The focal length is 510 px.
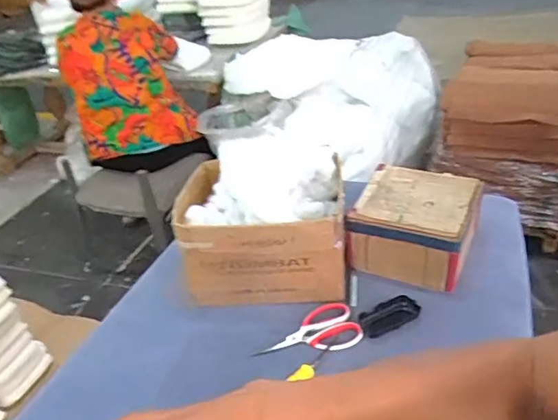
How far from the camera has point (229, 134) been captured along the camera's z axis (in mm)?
2158

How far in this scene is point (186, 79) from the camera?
2.378 m

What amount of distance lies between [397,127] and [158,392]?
5.206 feet

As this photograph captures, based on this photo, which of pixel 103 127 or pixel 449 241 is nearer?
pixel 449 241

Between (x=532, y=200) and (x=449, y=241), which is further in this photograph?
(x=532, y=200)

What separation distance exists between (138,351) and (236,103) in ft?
5.179

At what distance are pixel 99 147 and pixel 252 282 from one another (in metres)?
1.607

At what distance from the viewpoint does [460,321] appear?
0.912 m

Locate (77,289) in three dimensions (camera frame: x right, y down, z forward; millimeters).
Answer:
(-947, 373, 2351)

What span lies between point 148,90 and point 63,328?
103.1 cm

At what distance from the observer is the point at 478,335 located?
90.9 centimetres

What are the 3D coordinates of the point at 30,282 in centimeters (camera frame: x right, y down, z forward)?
(-116.1, 33.8, 232.7)

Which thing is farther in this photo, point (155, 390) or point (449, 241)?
point (449, 241)

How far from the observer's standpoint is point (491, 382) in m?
0.342

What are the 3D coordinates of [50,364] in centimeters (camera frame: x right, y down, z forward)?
(-80.1, 54.2, 174.2)

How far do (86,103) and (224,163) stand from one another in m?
1.388

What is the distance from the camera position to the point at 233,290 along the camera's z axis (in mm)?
950

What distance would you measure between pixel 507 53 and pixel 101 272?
2094 millimetres

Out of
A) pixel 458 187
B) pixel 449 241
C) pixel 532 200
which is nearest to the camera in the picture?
pixel 449 241

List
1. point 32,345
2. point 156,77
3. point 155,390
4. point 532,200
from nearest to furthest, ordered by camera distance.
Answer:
1. point 155,390
2. point 32,345
3. point 532,200
4. point 156,77

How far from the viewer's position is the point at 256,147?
99.4 cm

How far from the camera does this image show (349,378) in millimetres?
334

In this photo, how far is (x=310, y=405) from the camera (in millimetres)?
306
